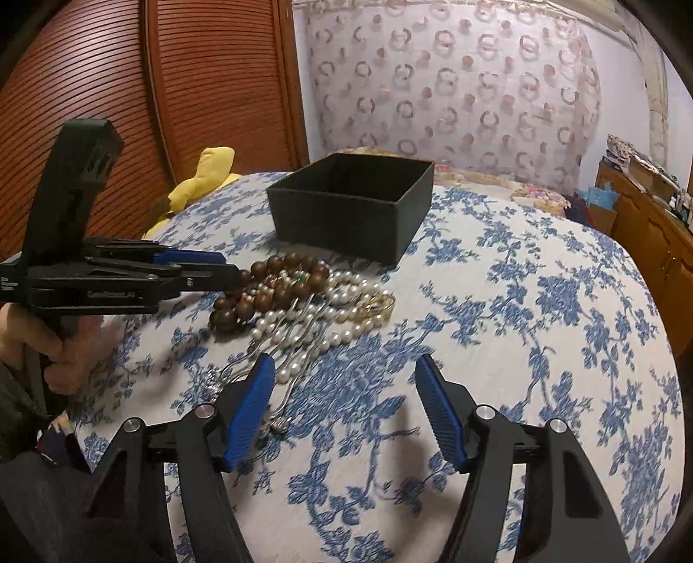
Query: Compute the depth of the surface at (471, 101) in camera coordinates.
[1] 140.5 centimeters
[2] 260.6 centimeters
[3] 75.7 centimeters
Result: 1
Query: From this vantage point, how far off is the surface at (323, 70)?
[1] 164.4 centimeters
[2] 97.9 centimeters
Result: 1
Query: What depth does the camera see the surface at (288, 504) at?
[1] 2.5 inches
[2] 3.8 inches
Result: 2
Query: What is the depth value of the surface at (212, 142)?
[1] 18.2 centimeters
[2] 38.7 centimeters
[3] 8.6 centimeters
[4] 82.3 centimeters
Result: 4
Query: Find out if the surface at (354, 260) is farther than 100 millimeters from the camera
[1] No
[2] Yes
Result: 2
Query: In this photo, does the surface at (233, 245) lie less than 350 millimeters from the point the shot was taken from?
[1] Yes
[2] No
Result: 1
